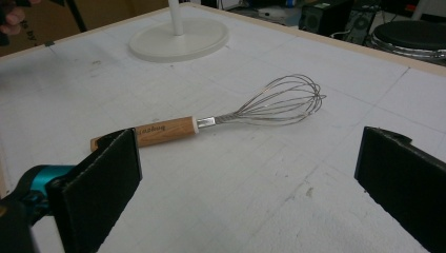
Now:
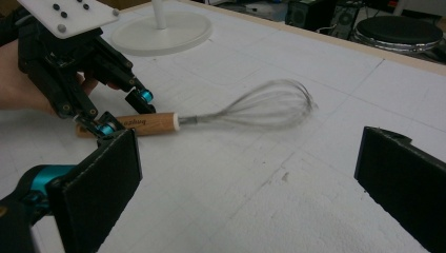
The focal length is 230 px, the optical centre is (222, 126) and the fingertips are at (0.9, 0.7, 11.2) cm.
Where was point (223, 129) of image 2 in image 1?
[243, 139]
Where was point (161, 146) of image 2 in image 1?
[180, 155]
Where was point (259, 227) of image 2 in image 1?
[284, 246]
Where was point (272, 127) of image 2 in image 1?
[294, 138]
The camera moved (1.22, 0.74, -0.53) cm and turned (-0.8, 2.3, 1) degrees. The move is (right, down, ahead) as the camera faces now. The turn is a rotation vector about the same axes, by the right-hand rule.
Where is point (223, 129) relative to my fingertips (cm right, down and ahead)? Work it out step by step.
Same point in image 1: (243, 139)
Lens distortion: small
Without the rotation = (243, 139) rotated by (0.8, -2.3, -1) degrees = (234, 135)
Disparity in x = 234 - 223 = 11 px
Pixels from centre = 234 - 222 = 12 px
Depth = (focal length * move right - pixels from centre * move ahead) / disparity = (230 * 1.22 - 12 * (-0.53)) / 11 = (280.6 - (-6.36)) / 11 = 286.96 / 11 = 26.1 cm
Right of the camera = (x - centre x) * depth / focal length = (223 - 222) * 26.1 / 230 = 0.1 cm
Down from the camera = (y - centre y) * depth / focal length = (129 - 126) * 26.1 / 230 = 0.3 cm
Offset = (right, down, depth) - fingertips = (0.1, 0.3, 26.1) - (0.9, 0.7, 11.2) = (-0.8, -0.4, 14.9) cm
Between the fingers? no
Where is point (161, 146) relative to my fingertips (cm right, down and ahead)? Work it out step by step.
Same point in image 1: (180, 155)
Lens distortion: small
Without the rotation = (180, 155) rotated by (0.8, -2.3, -1) degrees = (171, 153)
Disparity in x = 171 - 161 = 10 px
Pixels from centre = 171 - 222 = -51 px
Depth = (focal length * move right - pixels from centre * move ahead) / disparity = (230 * 1.22 - (-51) * (-0.53)) / 10 = (280.6 - 27.03) / 10 = 253.57 / 10 = 25.4 cm
Right of the camera = (x - centre x) * depth / focal length = (161 - 222) * 25.4 / 230 = -6.7 cm
Down from the camera = (y - centre y) * depth / focal length = (146 - 126) * 25.4 / 230 = 2.2 cm
Offset = (right, down, depth) - fingertips = (-6.7, 2.2, 25.4) - (0.9, 0.7, 11.2) = (-7.6, 1.5, 14.2) cm
Between the fingers? no
